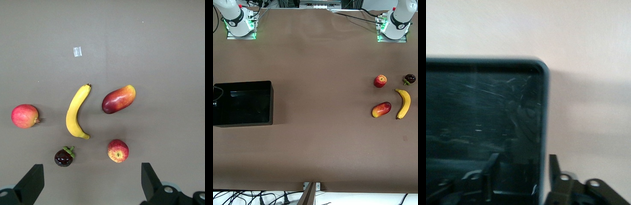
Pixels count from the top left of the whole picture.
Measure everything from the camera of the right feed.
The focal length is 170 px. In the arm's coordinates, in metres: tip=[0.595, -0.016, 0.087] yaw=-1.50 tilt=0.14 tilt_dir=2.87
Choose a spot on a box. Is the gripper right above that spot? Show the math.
Box: at (543, 107)
Going straight down, the gripper lands at: (530, 131)
Error right in the picture ≈ 0.019 m
Error up in the picture ≈ 0.034 m
Picture right, in the arm's axes = (cos(yaw), sin(yaw)) = (cos(-1.50), sin(-1.50)) = (0.071, -0.997)
Picture up, in the arm's axes = (-sin(yaw), cos(yaw)) = (0.997, 0.071)
Move = error right * picture right + error up * picture up = 0.019 * (0.071, -0.997) + 0.034 * (0.997, 0.071) = (0.035, -0.017) m
New position = tip + move = (0.595, -0.016) + (0.035, -0.017) = (0.630, -0.033) m
Distance to move = sqrt(0.035^2 + (-0.017)^2) = 0.039 m
Lined up (within 0.02 m)? 0.039 >= 0.02, so no
